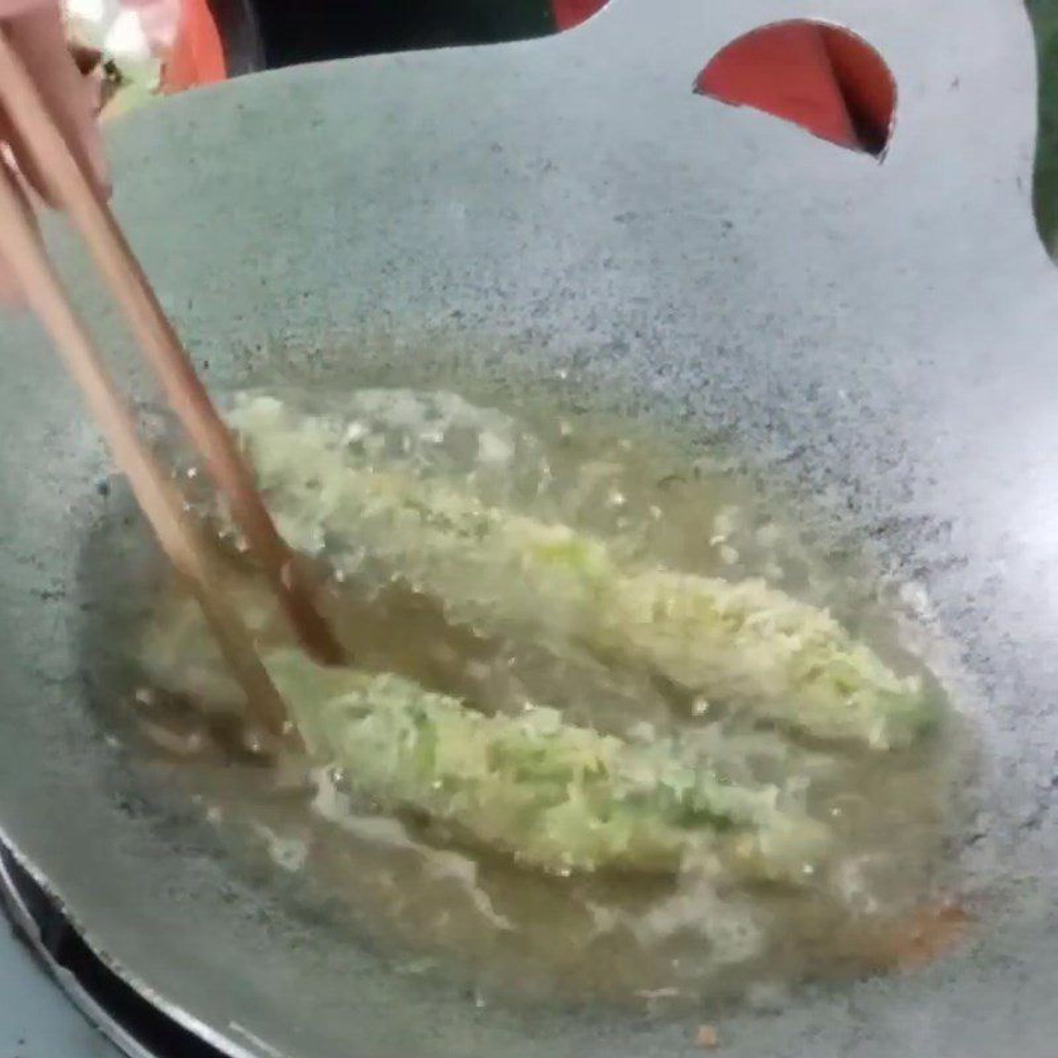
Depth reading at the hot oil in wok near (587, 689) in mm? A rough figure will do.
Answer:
538 millimetres
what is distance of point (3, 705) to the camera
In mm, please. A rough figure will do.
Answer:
479 millimetres
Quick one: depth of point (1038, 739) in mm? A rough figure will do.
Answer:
522 millimetres
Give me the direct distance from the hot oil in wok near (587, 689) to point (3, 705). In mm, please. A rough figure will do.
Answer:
146 millimetres
